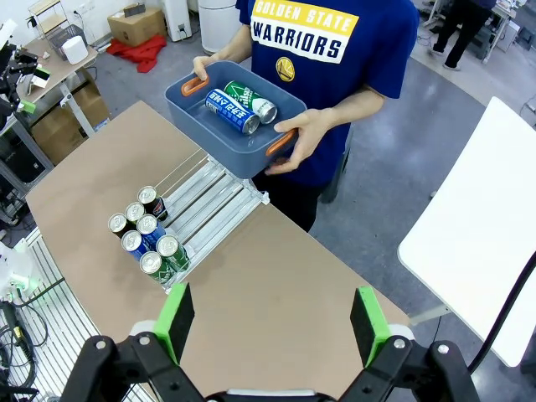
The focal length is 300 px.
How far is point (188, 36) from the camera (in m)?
2.692
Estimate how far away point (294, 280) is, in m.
0.752
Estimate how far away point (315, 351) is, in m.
0.670
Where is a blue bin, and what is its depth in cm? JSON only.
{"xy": [244, 154], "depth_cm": 54.9}
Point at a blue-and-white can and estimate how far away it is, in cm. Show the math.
Pixel: (240, 117)
Edge pixels: (225, 121), (238, 102)
Span in pixels = √((238 - 225)² + (121 - 102)²) = 23 px
Real span ≈ 5.0 cm
Depth = focal length × real span / span in pixels = 300 × 5.0 / 23 = 65.2 cm
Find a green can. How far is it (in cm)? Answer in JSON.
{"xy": [248, 98], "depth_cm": 65.1}
